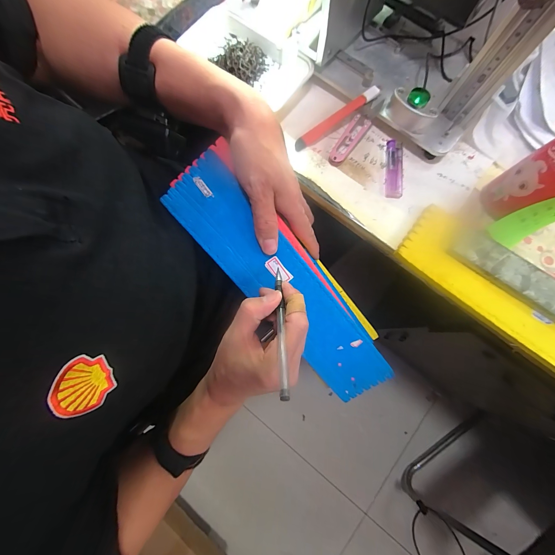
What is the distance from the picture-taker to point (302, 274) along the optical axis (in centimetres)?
28.0

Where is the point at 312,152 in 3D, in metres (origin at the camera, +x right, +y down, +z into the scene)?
(0.045, -0.162, 0.315)

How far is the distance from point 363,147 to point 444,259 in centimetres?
17.3

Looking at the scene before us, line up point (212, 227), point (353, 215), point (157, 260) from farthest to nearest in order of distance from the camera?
point (353, 215)
point (212, 227)
point (157, 260)

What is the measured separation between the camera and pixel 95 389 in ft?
0.563

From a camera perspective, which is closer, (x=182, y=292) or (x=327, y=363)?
(x=182, y=292)

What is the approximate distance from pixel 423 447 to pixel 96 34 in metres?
1.157

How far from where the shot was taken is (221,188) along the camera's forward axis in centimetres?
25.9

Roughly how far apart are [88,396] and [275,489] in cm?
82.3

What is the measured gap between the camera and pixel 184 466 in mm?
265

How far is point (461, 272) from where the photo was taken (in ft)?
0.885

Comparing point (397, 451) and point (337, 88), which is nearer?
point (337, 88)

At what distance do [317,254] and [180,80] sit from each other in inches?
9.20

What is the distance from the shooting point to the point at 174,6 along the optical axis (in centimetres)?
37.7

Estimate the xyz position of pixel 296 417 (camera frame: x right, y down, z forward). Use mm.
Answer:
(66, 491, 853)

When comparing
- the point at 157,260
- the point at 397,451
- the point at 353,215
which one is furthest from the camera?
the point at 397,451

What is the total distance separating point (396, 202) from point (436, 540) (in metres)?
0.954

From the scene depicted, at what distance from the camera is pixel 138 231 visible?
227 millimetres

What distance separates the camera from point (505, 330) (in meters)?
0.259

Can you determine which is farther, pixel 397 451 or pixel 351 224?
pixel 397 451

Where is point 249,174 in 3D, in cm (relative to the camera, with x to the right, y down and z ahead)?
(-2.6, -9.6, 22.8)

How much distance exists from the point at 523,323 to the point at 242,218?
321 mm

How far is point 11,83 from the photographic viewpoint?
16.7 cm
